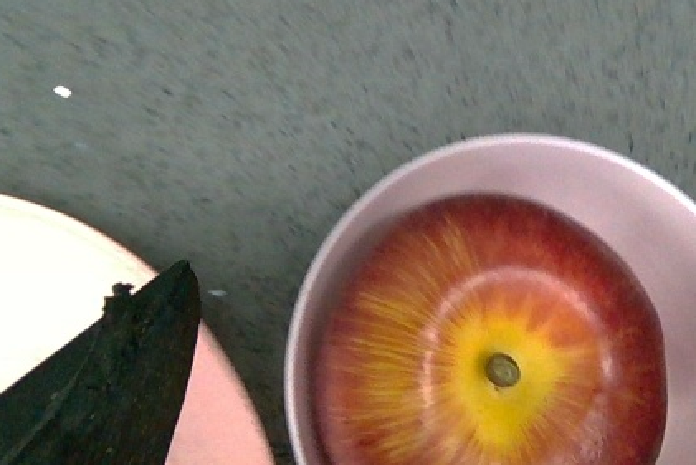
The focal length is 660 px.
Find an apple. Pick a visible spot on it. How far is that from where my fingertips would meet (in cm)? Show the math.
Where the fingertips would meet: at (470, 288), depth ≈ 10.2 cm
Apple: at (491, 366), depth ≈ 12.9 cm
Forward = object depth - fingertip depth = 12.9 - 10.2 = 2.7 cm
Right of the fingertips ≈ 0.7 cm
Down from the fingertips ≈ 2.0 cm
Straight-line distance = √(forward² + right² + down²) = √(2.7² + 0.7² + 2.0²) = 3.4 cm
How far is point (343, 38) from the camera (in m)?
0.245
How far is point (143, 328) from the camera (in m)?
0.082
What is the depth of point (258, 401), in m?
0.191
